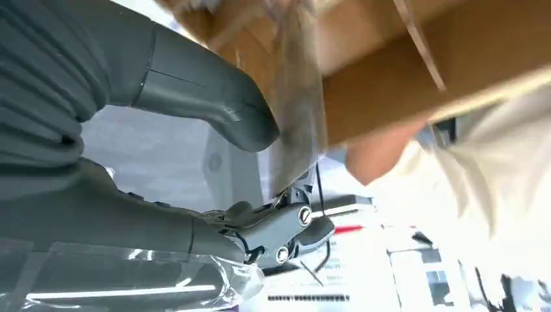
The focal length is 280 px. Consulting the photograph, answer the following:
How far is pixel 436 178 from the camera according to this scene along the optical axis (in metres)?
0.537

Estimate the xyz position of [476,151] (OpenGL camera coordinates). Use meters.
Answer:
(0.398, 0.012, -0.553)

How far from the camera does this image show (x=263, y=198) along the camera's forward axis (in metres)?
1.357

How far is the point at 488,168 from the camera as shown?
53.2 cm

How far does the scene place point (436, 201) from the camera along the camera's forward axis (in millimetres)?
538

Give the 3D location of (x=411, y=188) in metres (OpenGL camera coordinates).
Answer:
(0.263, -0.059, -0.543)

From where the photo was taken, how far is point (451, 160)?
0.553m

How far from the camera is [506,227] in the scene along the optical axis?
1.647 feet

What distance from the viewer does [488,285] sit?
147.4 cm

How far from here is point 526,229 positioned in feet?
1.604
